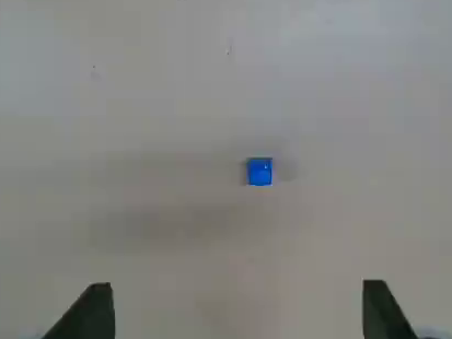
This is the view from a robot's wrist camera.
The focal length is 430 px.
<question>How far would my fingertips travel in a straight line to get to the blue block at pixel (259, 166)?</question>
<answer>about 0.43 metres</answer>
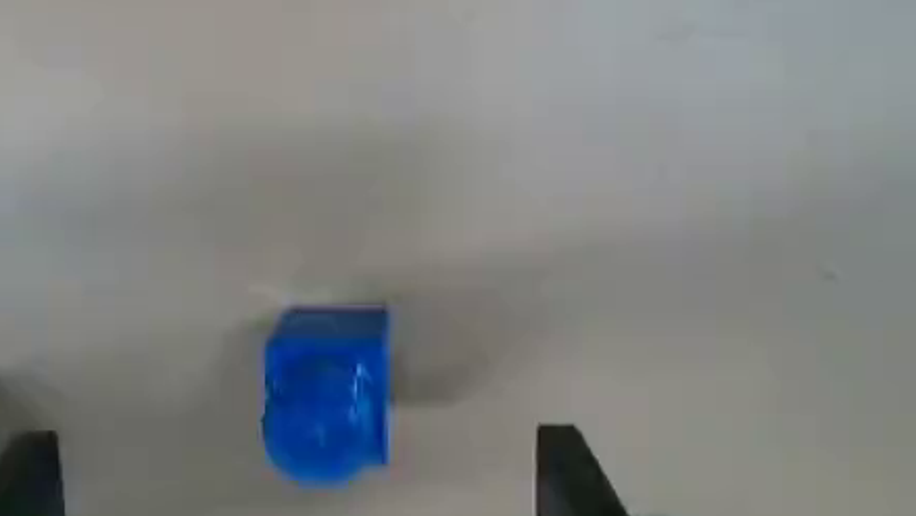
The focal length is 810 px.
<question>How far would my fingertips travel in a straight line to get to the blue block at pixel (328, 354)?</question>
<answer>about 0.06 metres</answer>
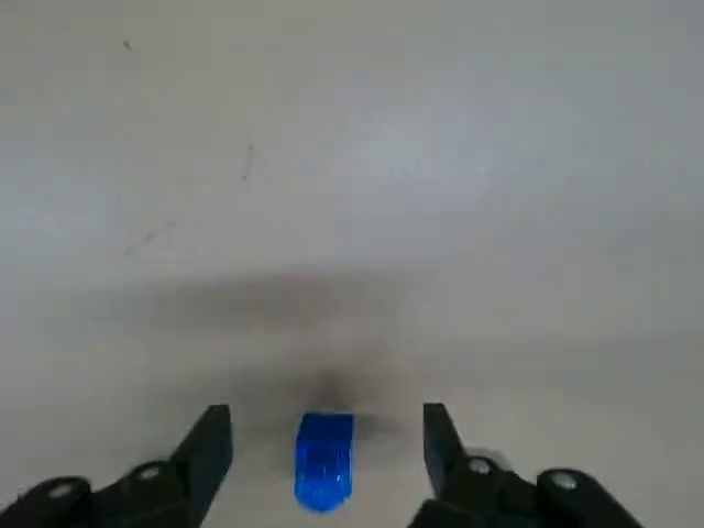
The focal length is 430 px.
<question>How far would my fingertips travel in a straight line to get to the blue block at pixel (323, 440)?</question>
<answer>about 0.08 metres</answer>
